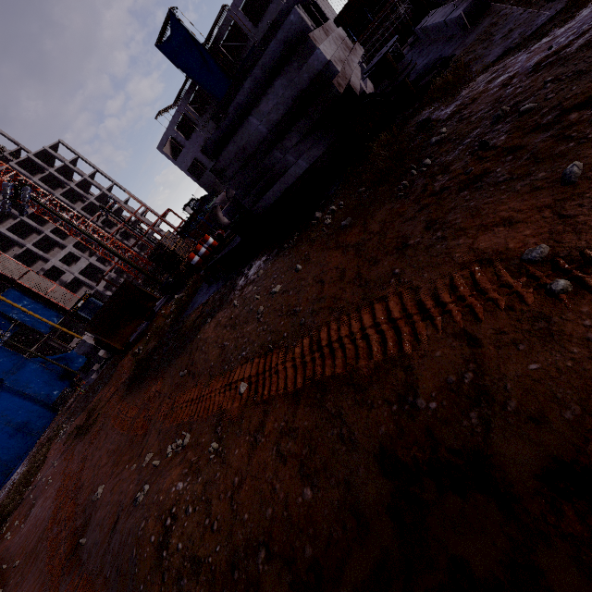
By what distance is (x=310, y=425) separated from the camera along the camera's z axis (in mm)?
2783

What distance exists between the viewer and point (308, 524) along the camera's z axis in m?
2.19

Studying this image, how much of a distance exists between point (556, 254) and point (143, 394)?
9.67 metres

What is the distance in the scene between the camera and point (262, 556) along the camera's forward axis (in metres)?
2.30

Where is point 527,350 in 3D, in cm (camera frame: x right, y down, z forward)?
(132, 31, 169)

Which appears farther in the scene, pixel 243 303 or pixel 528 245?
pixel 243 303

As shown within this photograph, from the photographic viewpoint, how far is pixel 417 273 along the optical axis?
9.32 feet

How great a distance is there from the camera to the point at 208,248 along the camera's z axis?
1889 cm

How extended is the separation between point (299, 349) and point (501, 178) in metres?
2.73

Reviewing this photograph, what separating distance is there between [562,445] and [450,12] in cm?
972

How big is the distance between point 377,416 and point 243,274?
6638mm

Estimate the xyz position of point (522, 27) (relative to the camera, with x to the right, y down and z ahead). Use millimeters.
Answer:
(3432, -4078, 4492)

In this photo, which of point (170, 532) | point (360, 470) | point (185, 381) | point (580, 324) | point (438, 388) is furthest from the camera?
point (185, 381)

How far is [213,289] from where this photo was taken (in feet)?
34.1

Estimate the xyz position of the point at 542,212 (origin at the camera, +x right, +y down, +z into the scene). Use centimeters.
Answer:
(188, -64, 226)

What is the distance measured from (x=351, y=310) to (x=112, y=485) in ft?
17.9

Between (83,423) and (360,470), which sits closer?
(360,470)

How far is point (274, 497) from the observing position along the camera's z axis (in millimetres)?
2559

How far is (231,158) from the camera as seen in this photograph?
7.92 m

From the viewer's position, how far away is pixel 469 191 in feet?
10.2

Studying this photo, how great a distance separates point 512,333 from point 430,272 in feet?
3.29

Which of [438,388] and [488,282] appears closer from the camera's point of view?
[438,388]

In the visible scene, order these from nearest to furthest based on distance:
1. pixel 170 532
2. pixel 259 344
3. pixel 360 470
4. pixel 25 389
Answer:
1. pixel 360 470
2. pixel 170 532
3. pixel 259 344
4. pixel 25 389
